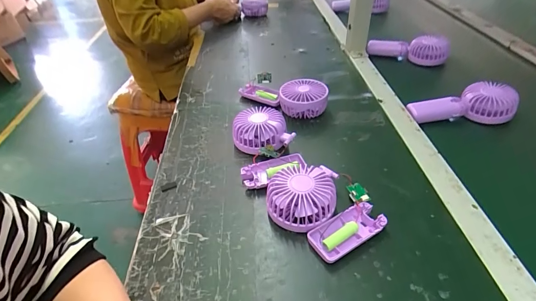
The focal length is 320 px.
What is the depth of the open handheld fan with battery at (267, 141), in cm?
48.6
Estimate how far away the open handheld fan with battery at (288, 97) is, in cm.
60.9
